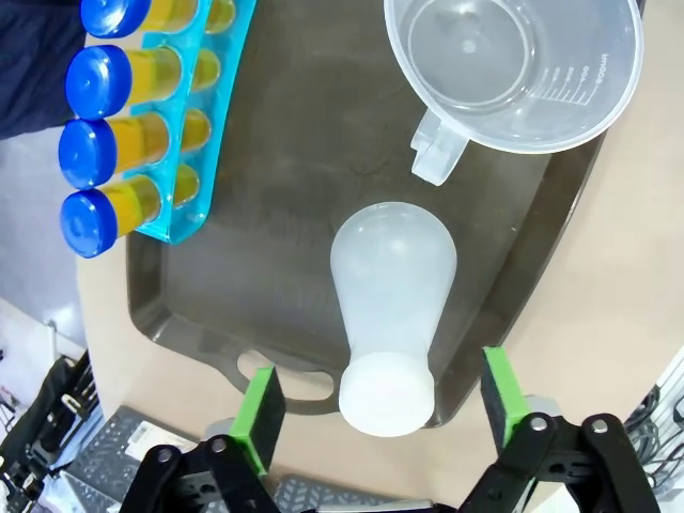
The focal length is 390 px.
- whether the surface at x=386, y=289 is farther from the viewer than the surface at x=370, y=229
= No.
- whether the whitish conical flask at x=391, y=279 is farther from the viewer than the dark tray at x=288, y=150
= No.
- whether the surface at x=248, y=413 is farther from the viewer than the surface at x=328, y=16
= No.
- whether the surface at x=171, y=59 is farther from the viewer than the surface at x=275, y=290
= No.
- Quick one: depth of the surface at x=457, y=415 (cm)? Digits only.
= 33.6
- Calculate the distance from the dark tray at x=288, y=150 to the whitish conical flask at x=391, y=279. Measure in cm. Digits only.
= 11.4
